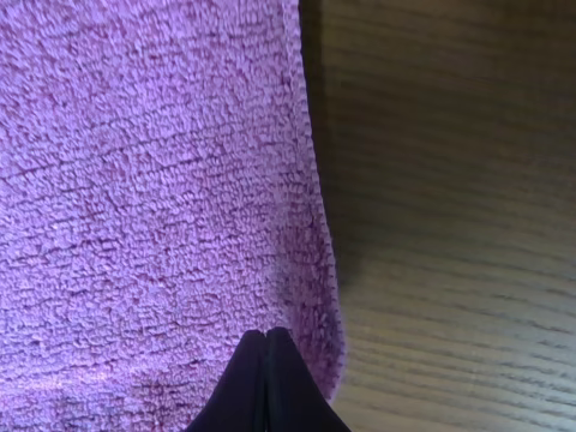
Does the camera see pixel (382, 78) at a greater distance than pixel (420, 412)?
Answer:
no
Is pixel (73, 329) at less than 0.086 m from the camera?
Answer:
no
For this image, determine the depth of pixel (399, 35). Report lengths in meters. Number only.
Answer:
0.10
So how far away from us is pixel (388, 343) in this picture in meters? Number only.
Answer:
0.12
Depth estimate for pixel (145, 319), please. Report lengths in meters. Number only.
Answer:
0.11
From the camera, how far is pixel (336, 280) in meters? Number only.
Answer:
0.11
